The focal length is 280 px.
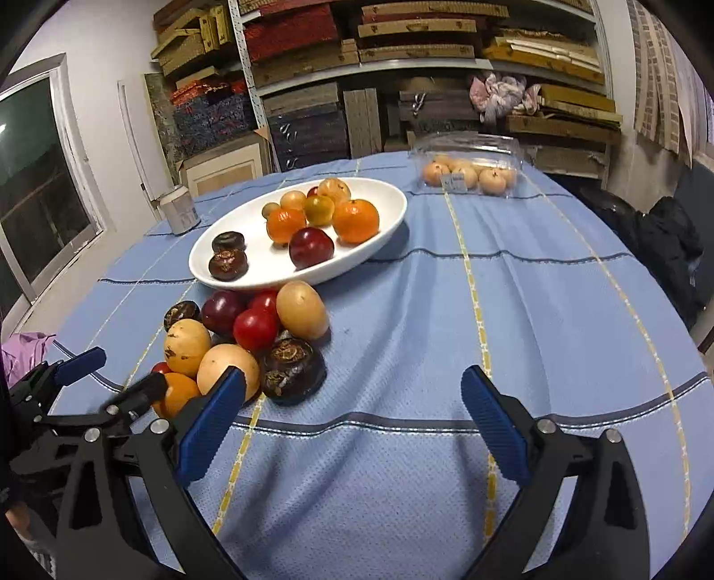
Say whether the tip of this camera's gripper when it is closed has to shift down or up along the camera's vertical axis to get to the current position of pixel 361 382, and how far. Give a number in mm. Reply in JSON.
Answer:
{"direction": "down", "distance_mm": 20}

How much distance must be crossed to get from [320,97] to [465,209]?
3.845ft

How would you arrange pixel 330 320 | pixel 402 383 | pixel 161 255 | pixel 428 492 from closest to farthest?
pixel 428 492 → pixel 402 383 → pixel 330 320 → pixel 161 255

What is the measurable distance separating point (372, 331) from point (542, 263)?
0.181m

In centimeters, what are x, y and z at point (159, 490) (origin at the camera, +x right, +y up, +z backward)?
(-4.7, -4.8, -4.1)

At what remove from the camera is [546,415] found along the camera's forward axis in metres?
0.120

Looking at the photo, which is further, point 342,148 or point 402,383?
point 342,148

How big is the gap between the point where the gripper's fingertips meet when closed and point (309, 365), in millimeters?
46

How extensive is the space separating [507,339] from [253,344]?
176 millimetres

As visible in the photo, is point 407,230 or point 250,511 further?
point 407,230

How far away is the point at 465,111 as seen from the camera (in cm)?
99.5

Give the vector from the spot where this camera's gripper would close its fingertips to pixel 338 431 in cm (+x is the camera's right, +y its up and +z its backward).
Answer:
(-0.9, -3.8, -0.7)

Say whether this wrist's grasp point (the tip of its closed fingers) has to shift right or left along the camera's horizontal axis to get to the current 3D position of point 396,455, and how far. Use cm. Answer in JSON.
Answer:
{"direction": "right", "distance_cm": 2.2}

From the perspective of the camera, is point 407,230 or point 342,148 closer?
point 407,230

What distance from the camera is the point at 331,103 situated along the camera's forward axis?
3.571 ft

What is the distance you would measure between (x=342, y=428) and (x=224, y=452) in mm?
83

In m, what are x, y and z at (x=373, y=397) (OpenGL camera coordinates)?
(0.012, -0.061, -0.153)

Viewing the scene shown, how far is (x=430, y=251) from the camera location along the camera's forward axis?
263 mm

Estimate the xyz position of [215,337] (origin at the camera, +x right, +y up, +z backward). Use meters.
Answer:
(-0.121, -0.039, -0.219)

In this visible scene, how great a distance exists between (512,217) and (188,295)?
404 mm

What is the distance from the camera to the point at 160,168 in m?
1.210

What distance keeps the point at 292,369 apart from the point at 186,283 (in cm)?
23.4

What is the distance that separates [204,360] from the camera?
6.37 inches

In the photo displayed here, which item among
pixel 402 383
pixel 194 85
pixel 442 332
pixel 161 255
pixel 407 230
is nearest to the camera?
pixel 402 383

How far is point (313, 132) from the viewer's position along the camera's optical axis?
1.205 m

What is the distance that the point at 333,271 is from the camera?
0.713ft

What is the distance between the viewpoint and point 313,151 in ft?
4.179
